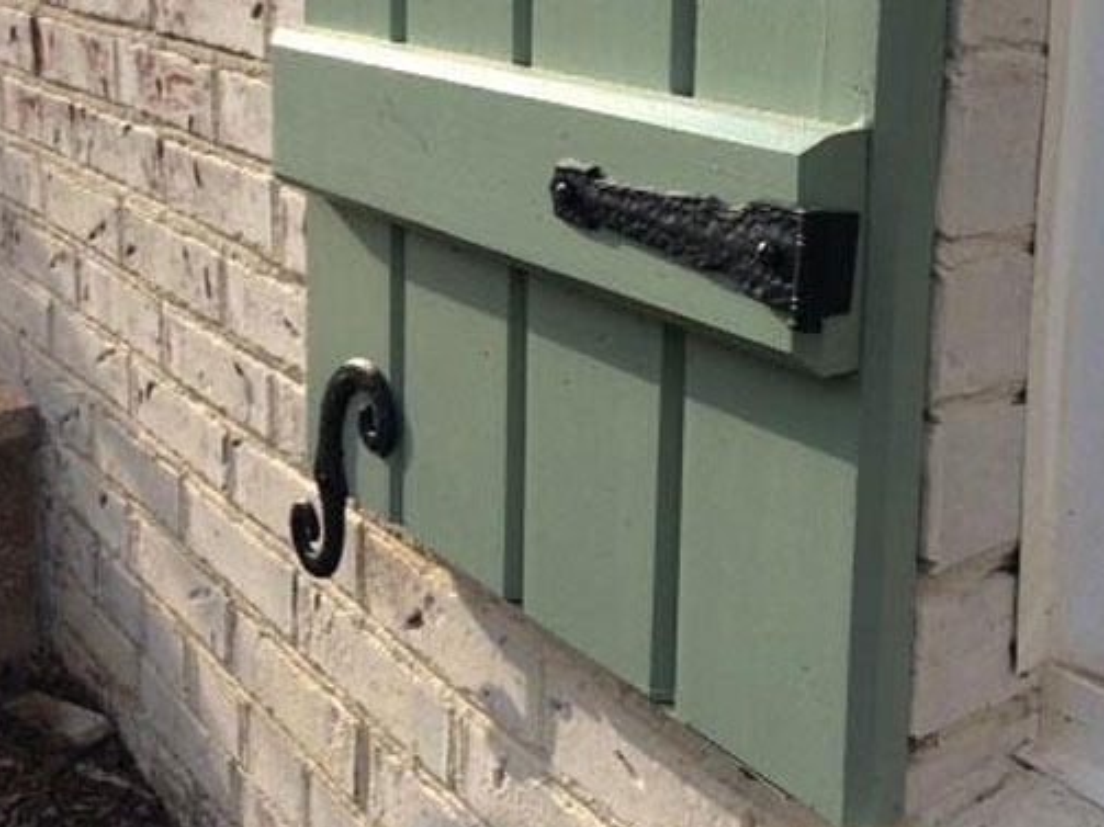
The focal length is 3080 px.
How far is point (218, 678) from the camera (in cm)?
214.2
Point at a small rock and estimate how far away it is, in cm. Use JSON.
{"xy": [60, 718], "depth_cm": 248.0}
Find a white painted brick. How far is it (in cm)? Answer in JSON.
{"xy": [455, 630], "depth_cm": 176.6}
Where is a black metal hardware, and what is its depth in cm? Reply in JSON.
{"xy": [725, 240], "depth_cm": 137.5}
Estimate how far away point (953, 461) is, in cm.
139.6
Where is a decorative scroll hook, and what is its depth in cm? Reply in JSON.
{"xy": [334, 463], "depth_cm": 173.9}
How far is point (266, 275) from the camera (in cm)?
193.9
